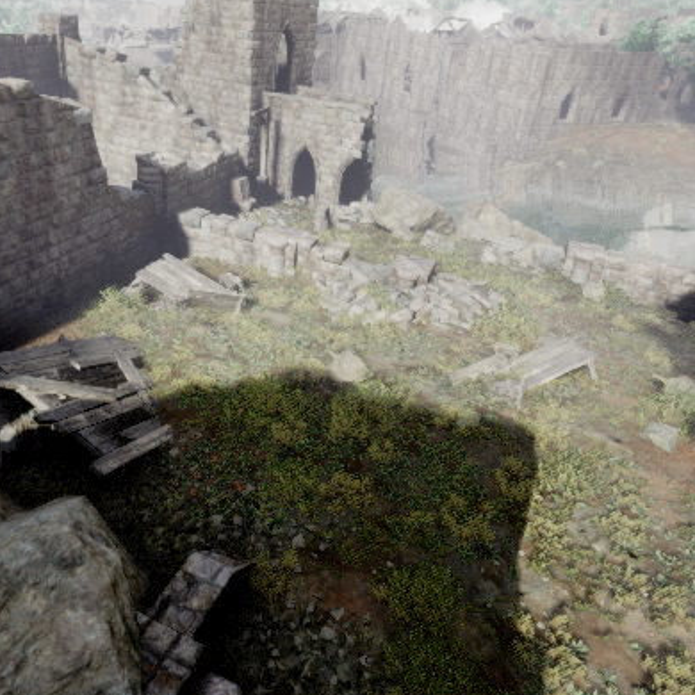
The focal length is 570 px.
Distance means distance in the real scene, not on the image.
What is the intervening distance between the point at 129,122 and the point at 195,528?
2144cm

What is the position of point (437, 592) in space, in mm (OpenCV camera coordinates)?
(1293, 3610, 9250)

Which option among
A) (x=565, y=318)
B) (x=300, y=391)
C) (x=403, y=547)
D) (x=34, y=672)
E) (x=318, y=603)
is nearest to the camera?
(x=34, y=672)

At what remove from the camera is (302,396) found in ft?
44.6

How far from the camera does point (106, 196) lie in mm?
17568

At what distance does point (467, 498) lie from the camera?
11560mm

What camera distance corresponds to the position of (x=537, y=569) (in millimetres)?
10224

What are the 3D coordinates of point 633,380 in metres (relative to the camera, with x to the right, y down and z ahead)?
(7.20, 0.72, 15.49)

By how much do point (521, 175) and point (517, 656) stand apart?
4173cm

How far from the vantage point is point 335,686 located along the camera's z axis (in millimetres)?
8351

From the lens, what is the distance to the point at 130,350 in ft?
49.3

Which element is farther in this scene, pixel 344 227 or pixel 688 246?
pixel 688 246

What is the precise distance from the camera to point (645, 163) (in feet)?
146

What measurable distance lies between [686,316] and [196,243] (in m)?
18.0

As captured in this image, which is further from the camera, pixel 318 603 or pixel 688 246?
pixel 688 246

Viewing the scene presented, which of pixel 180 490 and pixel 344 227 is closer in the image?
pixel 180 490

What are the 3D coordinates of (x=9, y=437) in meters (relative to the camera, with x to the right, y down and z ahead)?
(-7.00, 1.83, 11.48)

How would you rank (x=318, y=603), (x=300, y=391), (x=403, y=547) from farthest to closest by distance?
(x=300, y=391), (x=403, y=547), (x=318, y=603)

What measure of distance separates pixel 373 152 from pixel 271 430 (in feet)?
153

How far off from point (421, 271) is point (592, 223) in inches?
958

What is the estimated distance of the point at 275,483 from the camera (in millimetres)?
11128

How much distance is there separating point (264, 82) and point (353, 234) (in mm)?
10614

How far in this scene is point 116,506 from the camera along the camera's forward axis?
10.6 metres
